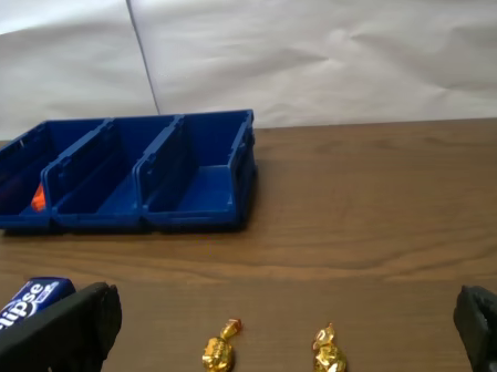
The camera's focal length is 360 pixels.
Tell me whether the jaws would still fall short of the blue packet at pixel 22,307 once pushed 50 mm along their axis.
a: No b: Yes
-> b: Yes
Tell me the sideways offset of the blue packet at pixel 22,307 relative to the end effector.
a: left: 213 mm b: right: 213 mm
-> a: left: 213 mm
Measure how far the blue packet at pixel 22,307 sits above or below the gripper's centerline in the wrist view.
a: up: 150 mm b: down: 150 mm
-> b: down: 150 mm
